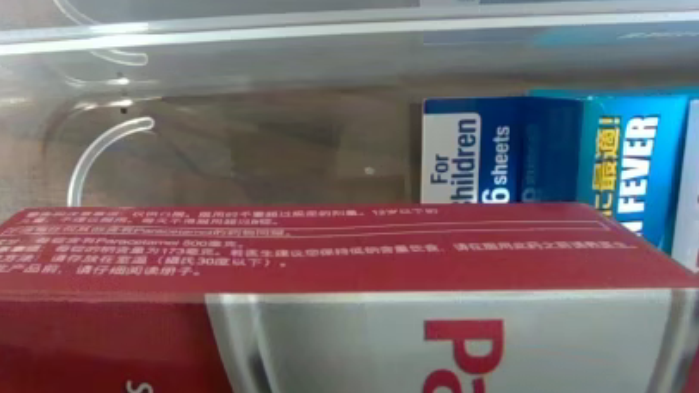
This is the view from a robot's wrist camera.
The distance from the camera to the surface at (x=93, y=114) is 132 millimeters.
Looking through the camera, the surface at (x=377, y=130) is about 142 millimeters away.
The surface at (x=131, y=145) appears at a camera distance of 135 millimeters.
Of the surface at (x=117, y=92) and the surface at (x=546, y=216), the one with the larger depth is the surface at (x=117, y=92).
From where the picture was taken, the surface at (x=54, y=18) is about 128 millimeters away.
The estimated depth of the surface at (x=204, y=102) from the camera is 135 millimeters.
The 3D distance between the surface at (x=93, y=114) and the surface at (x=117, y=92) comes to 8 millimeters.
The distance separating the surface at (x=54, y=18) and the surface at (x=131, y=145) is roughly 35 millimeters.
